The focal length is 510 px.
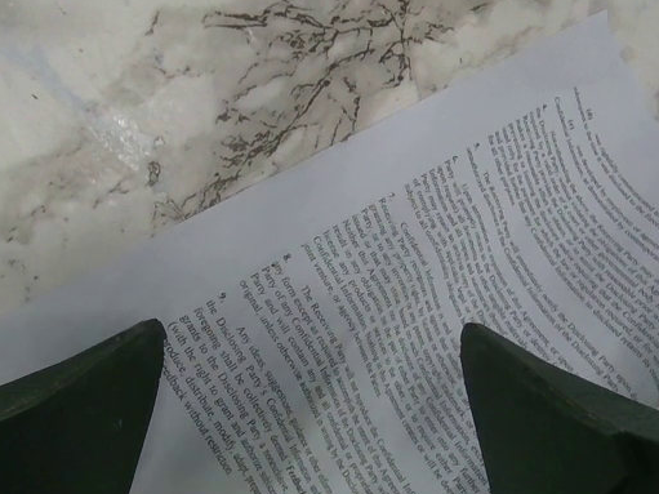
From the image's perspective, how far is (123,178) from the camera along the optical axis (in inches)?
5.84

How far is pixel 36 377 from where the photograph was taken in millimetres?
99

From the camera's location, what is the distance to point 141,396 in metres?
0.131

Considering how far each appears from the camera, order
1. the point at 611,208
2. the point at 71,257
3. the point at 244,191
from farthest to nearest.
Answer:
the point at 611,208 > the point at 244,191 > the point at 71,257

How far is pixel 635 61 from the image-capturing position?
0.846ft

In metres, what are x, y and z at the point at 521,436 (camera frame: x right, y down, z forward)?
(0.039, 0.039, 0.100)

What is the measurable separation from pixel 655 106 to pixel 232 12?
0.228 m

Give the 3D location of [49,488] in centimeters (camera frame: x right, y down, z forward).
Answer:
(-5.0, 4.3, 8.8)

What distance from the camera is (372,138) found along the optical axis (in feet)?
0.613

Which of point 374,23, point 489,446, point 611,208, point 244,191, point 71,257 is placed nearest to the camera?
point 489,446

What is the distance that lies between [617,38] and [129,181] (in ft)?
0.788

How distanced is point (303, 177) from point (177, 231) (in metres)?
0.046

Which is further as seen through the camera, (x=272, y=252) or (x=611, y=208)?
(x=611, y=208)

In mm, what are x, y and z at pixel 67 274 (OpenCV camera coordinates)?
(-74, 8, 142)

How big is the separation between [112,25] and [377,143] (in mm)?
93

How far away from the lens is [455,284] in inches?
8.10

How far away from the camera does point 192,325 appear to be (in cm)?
15.7

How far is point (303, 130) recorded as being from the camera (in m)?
0.175

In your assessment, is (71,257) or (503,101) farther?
(503,101)

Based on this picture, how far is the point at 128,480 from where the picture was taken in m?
0.122

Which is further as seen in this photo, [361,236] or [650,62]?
[650,62]

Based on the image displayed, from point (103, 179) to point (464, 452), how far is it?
0.174 meters

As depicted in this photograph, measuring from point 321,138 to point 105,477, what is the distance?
12.1 cm
